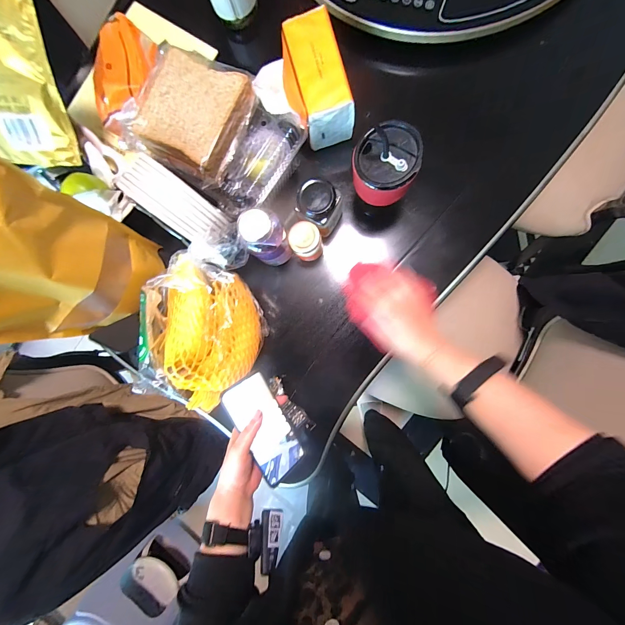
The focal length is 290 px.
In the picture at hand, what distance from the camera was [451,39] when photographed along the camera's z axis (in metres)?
0.488

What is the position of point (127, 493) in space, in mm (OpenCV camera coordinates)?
(-389, 381, 607)

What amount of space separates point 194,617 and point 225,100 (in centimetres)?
64.1

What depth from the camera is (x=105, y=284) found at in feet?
1.437

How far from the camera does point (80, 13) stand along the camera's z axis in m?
0.697

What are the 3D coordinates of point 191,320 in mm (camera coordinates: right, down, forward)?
(-172, 11, 409)

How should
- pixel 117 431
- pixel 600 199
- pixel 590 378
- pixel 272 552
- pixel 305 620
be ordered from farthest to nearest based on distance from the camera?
pixel 600 199 > pixel 117 431 > pixel 590 378 > pixel 272 552 > pixel 305 620

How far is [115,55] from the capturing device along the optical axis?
47.5cm

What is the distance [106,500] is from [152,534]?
2.829 ft

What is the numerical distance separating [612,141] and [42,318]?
4.047 ft

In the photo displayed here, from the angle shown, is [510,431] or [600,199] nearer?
[510,431]

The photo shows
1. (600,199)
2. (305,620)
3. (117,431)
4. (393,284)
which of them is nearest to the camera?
(305,620)

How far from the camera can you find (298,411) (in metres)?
0.481

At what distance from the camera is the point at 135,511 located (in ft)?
1.910

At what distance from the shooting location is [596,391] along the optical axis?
51.5 centimetres

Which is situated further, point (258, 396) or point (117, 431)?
point (117, 431)

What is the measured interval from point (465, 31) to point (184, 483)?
43.09 inches

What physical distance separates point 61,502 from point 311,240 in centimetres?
60.8

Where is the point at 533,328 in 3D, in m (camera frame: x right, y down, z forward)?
(0.561, 0.040, 0.734)

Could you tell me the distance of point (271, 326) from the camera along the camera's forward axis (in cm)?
53.7

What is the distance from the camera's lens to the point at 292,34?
17.16 inches

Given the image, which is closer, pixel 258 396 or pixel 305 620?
pixel 305 620

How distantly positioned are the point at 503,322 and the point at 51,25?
4.214 ft
